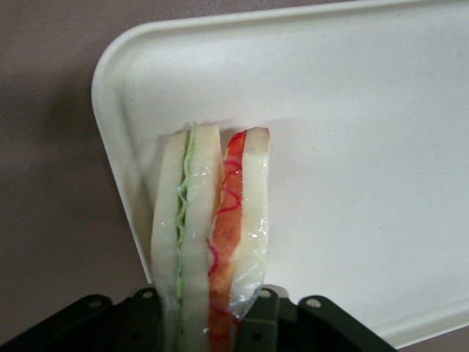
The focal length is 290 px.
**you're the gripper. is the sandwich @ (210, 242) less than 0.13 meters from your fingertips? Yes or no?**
yes

